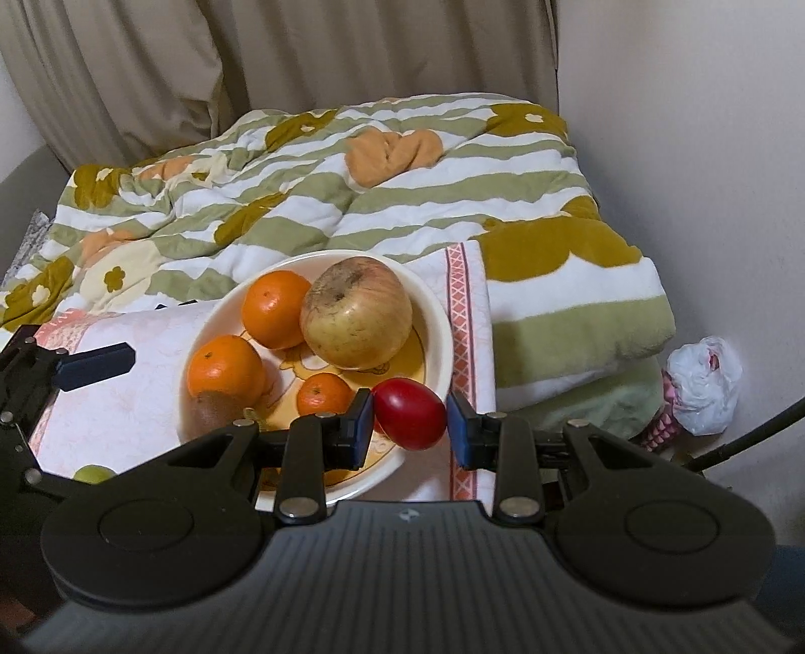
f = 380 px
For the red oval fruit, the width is 1.2 in.
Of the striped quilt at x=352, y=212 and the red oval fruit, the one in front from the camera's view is the red oval fruit.
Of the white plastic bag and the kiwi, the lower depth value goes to the kiwi.
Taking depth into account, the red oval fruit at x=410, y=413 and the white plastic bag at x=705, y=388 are 21.8 in apart.
